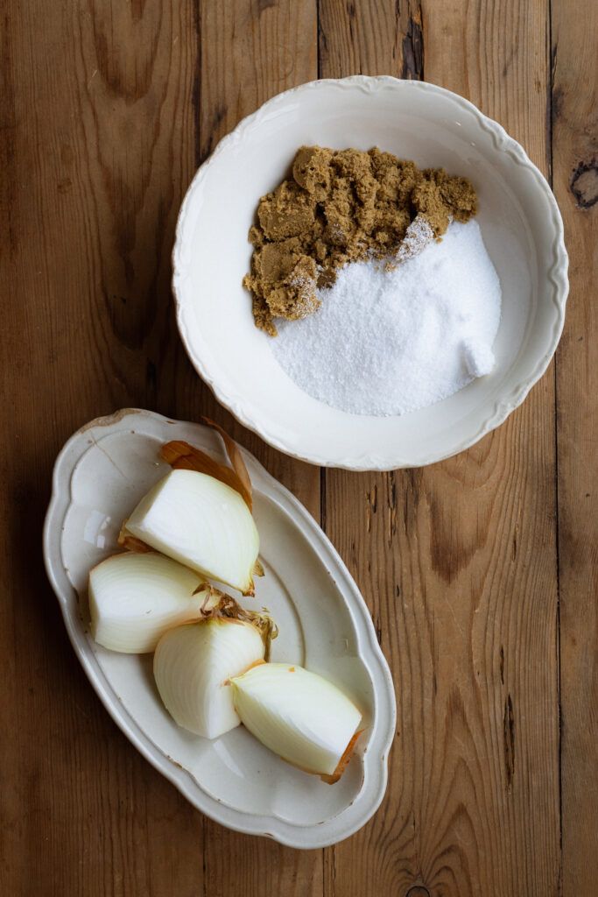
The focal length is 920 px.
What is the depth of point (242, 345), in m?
0.44
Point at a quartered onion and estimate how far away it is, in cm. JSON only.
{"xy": [199, 526], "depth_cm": 42.8}
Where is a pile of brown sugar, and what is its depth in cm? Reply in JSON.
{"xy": [341, 223], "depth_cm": 42.5}
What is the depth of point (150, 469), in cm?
45.1
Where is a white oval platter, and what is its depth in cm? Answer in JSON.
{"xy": [284, 592], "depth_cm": 45.7}
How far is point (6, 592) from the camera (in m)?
0.47
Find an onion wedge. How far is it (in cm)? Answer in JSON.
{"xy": [209, 664], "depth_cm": 42.4}
